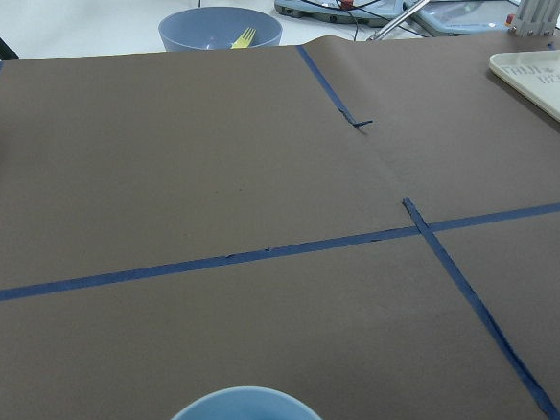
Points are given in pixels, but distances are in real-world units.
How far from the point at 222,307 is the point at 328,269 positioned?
0.277 feet

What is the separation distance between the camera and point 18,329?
0.29 meters

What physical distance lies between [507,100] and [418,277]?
0.34 m

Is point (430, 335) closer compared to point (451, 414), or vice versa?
point (451, 414)

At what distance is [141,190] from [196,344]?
16.9cm

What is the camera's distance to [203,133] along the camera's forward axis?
474 mm

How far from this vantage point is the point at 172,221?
0.37m

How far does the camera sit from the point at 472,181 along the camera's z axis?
0.43 metres

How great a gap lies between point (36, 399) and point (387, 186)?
1.044ft

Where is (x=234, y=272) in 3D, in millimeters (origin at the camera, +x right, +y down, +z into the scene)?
(-34, 47, 332)

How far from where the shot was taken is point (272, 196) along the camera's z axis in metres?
0.40

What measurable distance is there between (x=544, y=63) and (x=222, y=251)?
0.56m

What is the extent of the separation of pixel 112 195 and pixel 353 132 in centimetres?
25.5

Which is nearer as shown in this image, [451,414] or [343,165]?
[451,414]

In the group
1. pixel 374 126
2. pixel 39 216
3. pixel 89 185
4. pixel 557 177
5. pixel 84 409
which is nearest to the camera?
pixel 84 409

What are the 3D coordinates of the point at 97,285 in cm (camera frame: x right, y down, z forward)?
(-13.0, 5.4, 32.0)

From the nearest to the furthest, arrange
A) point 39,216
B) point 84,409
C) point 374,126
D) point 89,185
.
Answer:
point 84,409 < point 39,216 < point 89,185 < point 374,126

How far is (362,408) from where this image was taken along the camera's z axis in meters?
0.26

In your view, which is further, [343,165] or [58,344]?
[343,165]

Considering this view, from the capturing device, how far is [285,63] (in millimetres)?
610

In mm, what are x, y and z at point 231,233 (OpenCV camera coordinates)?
(-39, 19, 363)

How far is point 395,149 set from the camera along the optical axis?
0.47m

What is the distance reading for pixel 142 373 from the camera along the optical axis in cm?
27.1
